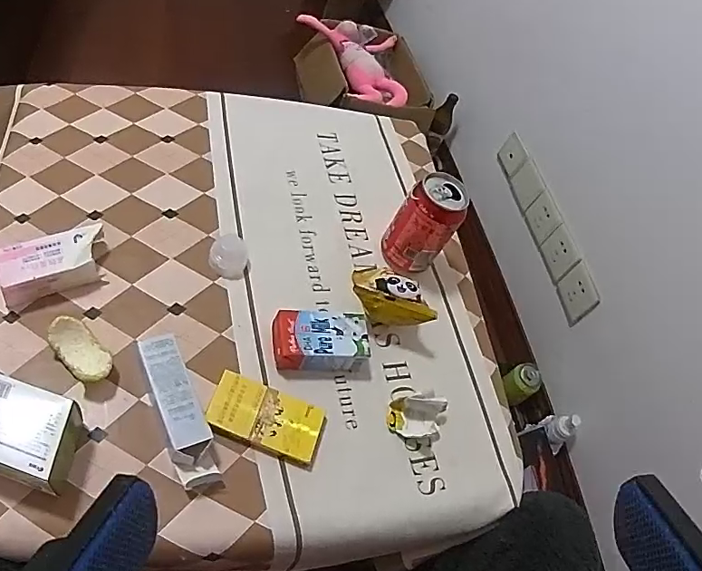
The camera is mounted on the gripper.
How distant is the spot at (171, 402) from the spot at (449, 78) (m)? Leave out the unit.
1.245
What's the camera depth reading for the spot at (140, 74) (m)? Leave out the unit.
1.315
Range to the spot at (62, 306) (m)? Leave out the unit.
0.474
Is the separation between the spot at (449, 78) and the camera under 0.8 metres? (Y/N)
N
